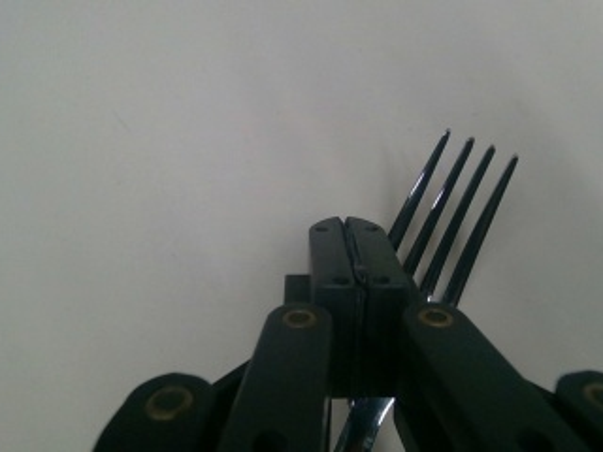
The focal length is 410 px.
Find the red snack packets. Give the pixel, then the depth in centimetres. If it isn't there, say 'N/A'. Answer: N/A
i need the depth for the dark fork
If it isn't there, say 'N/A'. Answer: The depth of the dark fork is 11.5 cm.
